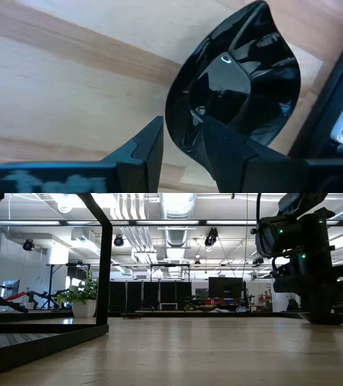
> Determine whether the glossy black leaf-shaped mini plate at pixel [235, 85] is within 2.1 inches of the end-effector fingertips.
yes
